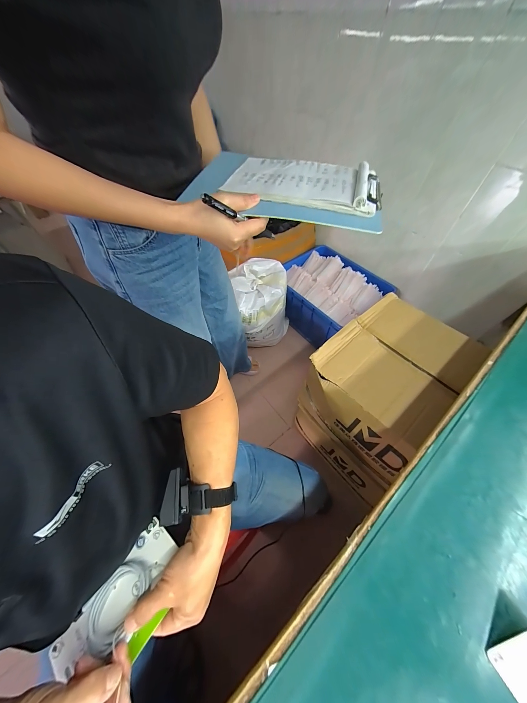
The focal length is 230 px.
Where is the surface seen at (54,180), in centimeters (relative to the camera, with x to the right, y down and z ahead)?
(-24.0, -19.6, 26.3)

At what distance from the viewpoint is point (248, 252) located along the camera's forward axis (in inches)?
49.18

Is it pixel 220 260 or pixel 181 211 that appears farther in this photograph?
pixel 220 260

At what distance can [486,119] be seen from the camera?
2.542 ft

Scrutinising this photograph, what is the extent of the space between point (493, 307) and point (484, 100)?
0.730m

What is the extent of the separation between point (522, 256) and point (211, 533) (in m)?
1.343

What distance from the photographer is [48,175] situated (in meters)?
0.260

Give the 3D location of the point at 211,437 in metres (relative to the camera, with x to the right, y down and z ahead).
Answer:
(-0.073, 0.121, 0.322)

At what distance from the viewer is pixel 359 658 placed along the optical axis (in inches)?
9.68

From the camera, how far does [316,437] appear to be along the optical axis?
0.903 meters

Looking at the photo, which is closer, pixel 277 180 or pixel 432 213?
pixel 277 180

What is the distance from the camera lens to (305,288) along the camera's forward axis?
140.3 centimetres

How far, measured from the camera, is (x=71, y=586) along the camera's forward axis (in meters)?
0.223

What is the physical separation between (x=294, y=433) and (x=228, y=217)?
1057mm

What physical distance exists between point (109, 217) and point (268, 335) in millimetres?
1005

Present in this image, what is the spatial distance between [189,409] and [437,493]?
37.9 centimetres

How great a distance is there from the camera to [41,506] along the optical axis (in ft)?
0.535

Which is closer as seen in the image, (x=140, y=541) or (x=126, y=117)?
(x=126, y=117)

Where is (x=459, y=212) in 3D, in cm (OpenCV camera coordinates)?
(82.1, -58.5, 96.2)

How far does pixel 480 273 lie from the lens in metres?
0.995

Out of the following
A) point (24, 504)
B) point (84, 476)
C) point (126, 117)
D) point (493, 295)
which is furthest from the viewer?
point (493, 295)

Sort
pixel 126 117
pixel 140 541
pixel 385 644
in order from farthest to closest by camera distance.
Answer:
pixel 140 541 > pixel 126 117 > pixel 385 644

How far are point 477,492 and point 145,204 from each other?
23.98 inches
